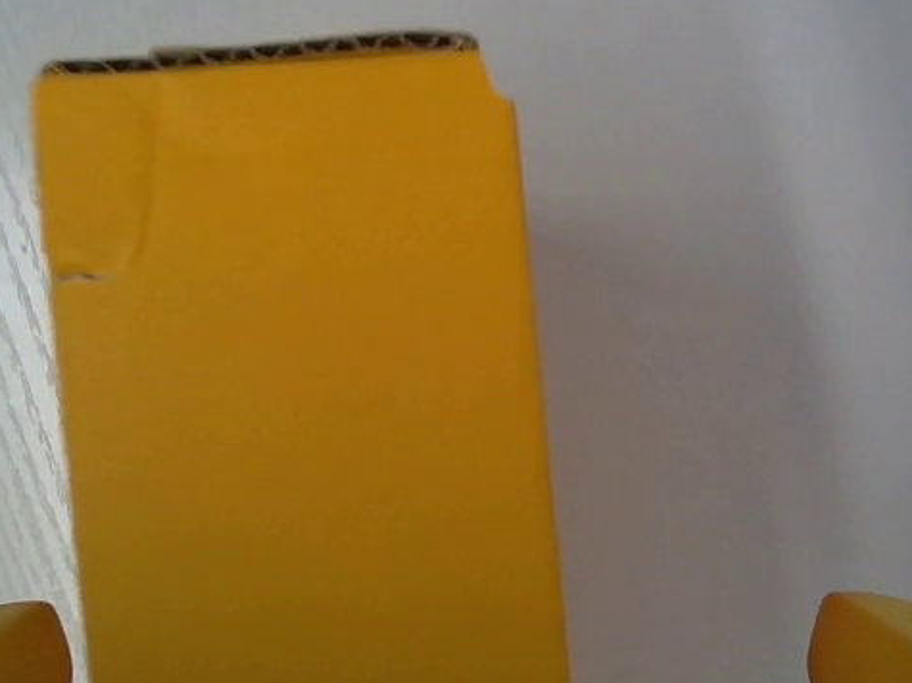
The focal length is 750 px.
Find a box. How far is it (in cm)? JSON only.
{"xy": [300, 447], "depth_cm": 6.3}
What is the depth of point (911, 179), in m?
0.159
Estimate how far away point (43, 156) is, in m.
0.062
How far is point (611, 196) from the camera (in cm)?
16.0
